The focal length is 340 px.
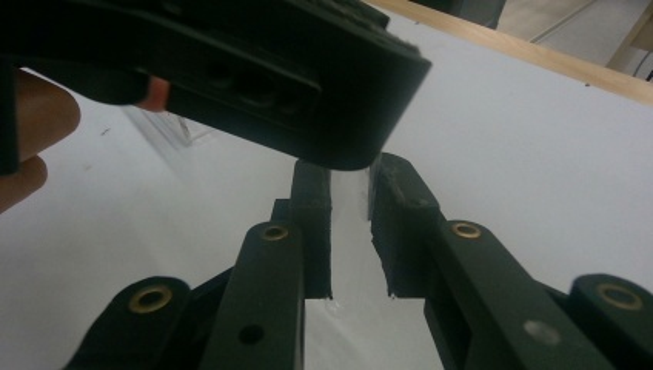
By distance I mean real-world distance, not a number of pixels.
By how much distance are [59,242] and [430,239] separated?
0.22 metres

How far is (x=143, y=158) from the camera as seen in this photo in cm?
24.9

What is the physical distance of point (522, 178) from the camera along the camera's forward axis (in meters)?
0.24

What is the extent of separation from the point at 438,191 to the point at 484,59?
20.9 centimetres

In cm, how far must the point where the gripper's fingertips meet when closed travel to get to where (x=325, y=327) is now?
8.8

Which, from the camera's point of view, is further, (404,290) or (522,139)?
(522,139)

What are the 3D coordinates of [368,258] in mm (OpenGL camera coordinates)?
(25, -43, -197)

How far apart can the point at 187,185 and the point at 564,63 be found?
1.427ft

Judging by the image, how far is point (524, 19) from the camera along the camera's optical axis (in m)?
2.11

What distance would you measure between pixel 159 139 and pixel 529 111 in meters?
0.31

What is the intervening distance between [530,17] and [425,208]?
264.2 cm

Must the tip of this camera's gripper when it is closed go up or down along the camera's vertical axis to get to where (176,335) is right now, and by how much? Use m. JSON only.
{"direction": "down", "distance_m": 0.017}

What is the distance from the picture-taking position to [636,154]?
25.8 centimetres

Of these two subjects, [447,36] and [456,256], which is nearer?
[456,256]

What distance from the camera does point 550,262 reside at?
0.640 ft

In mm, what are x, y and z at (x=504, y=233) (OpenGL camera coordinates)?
(111, -31, -209)

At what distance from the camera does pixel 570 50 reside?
1835mm

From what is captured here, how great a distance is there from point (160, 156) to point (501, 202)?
246 millimetres

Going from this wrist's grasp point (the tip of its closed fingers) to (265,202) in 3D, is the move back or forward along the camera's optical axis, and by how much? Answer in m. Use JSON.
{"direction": "forward", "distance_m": 0.110}

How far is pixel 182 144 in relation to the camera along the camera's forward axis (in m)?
0.26

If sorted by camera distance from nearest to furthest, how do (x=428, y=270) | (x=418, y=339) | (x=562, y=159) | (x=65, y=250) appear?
(x=428, y=270) → (x=418, y=339) → (x=65, y=250) → (x=562, y=159)

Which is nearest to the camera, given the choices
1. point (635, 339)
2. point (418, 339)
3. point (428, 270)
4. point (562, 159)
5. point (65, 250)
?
point (635, 339)

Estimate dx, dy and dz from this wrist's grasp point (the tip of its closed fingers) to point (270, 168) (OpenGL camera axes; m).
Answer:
(-0.050, 0.018, -0.132)

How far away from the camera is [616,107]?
300mm

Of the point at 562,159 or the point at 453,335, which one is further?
the point at 562,159

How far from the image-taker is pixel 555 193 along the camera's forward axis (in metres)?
0.23

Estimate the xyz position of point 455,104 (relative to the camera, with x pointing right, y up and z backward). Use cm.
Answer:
(11.6, 7.3, -30.2)
